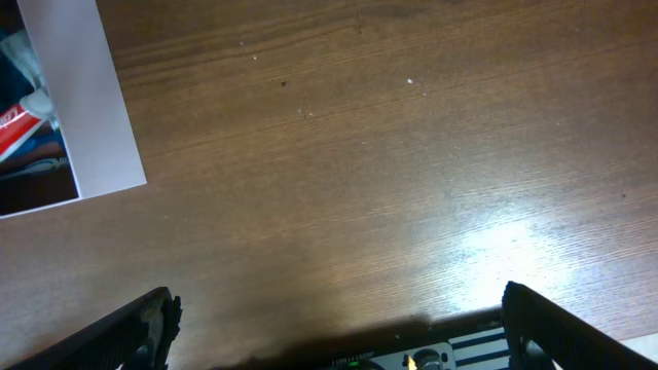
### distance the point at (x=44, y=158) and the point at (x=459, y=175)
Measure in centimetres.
42 cm

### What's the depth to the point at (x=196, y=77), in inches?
13 in

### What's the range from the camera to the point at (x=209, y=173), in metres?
0.34 m

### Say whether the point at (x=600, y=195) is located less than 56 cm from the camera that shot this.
yes

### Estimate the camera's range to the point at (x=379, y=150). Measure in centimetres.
33 cm

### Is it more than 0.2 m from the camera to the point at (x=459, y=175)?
yes

